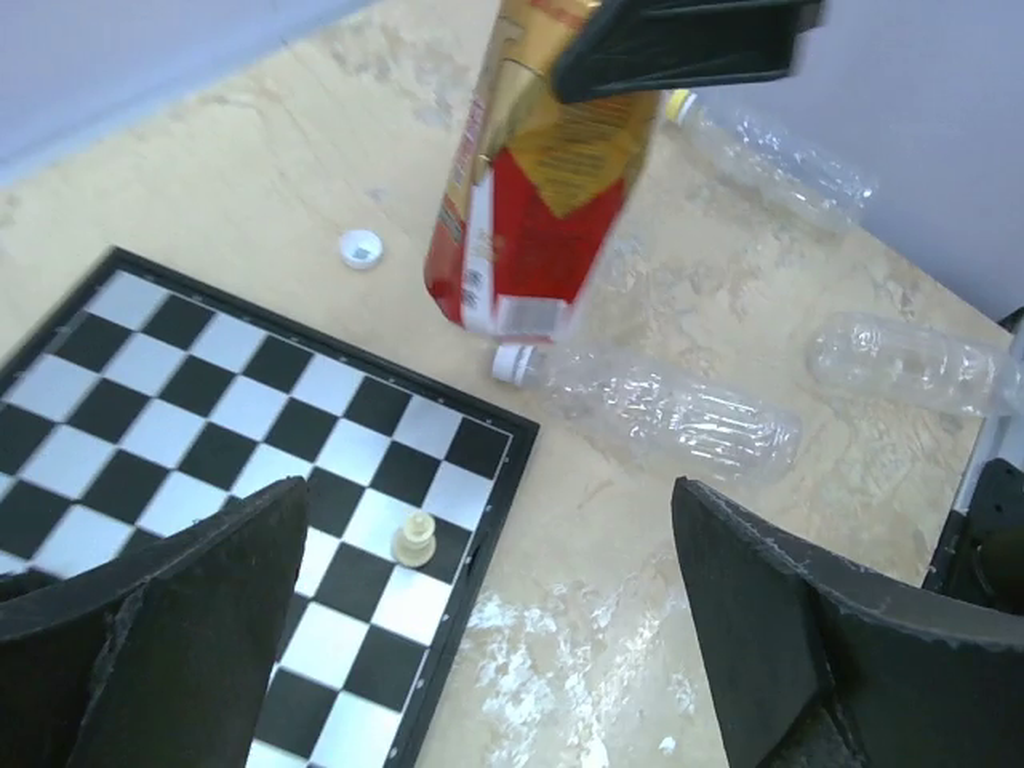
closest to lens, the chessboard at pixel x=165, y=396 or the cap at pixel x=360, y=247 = The chessboard
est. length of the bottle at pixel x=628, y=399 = 210 millimetres
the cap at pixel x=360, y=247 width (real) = 31 millimetres
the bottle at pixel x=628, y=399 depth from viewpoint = 471 millimetres
